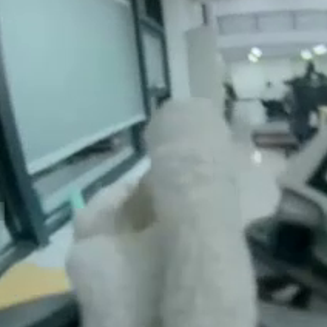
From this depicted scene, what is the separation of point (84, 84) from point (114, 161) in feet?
2.389

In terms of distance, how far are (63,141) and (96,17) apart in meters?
0.921

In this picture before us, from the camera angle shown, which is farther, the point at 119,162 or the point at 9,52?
the point at 119,162

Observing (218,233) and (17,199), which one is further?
(17,199)

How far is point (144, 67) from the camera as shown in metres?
2.001

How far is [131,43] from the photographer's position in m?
1.880

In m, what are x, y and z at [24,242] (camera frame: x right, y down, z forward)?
(-0.688, 0.396, 1.001)

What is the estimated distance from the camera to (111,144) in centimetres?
191.8

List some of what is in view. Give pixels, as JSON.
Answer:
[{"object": "cloth", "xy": [176, 255]}]

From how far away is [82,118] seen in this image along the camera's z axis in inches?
53.31

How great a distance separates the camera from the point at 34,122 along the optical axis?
1.019 meters

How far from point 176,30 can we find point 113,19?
90.7cm

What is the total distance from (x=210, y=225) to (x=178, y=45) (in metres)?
2.583

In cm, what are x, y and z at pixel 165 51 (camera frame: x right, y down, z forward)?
(3.7, -120.1, 237.3)

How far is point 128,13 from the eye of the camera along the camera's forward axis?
5.945 feet

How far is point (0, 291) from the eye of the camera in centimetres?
35.5

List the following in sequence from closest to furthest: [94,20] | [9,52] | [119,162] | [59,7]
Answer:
[9,52], [59,7], [94,20], [119,162]

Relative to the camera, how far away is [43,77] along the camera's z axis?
1060mm
